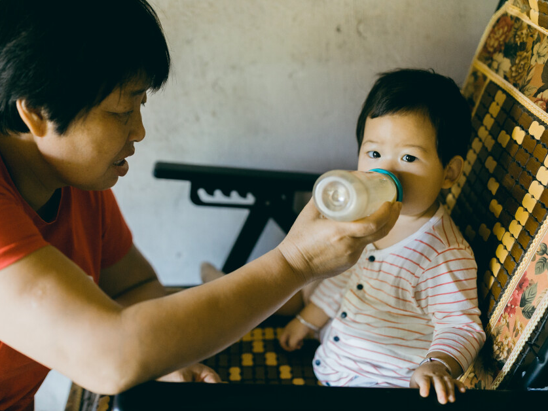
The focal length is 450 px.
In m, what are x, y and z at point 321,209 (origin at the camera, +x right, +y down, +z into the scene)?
(0.06, 0.01, 0.61)

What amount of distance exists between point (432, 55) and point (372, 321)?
2.22ft

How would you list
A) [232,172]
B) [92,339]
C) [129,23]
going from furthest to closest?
[232,172]
[129,23]
[92,339]

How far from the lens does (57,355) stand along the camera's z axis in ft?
1.73

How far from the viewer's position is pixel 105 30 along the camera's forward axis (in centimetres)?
60

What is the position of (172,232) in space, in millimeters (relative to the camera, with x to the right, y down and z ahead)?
(-301, 81, 1324)

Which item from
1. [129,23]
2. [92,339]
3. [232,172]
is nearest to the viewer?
[92,339]

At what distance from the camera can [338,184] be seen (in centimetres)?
59

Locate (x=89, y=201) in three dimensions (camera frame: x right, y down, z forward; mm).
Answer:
(-375, -7, 906)

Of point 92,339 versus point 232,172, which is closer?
point 92,339

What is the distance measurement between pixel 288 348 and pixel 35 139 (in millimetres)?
721

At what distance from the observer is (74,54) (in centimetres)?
58

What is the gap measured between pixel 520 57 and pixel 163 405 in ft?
2.90

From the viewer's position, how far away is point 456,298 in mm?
822

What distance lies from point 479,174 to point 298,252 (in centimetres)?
52

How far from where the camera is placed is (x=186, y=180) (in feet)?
3.47

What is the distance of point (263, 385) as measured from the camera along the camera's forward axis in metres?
0.60

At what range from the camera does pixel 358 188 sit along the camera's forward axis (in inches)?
23.3

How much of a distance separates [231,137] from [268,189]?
0.68 feet

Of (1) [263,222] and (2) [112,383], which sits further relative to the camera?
(1) [263,222]

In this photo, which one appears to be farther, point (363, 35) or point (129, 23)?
point (363, 35)

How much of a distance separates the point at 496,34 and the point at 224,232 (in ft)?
2.80

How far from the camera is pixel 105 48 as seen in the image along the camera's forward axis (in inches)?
23.5
